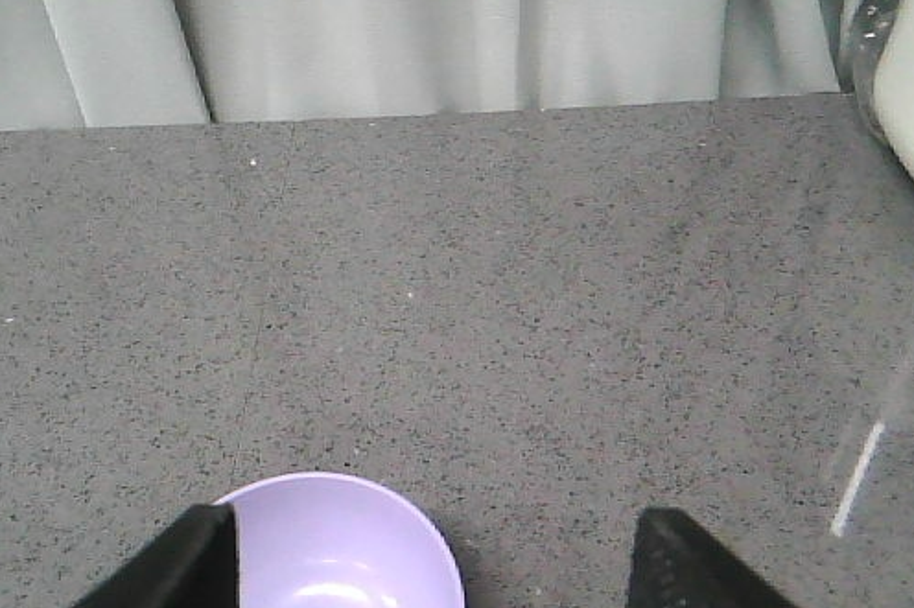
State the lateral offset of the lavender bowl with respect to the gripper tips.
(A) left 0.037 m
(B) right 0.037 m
(A) left 0.037 m
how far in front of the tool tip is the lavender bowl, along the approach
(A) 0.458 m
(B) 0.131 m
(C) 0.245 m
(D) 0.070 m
(C) 0.245 m
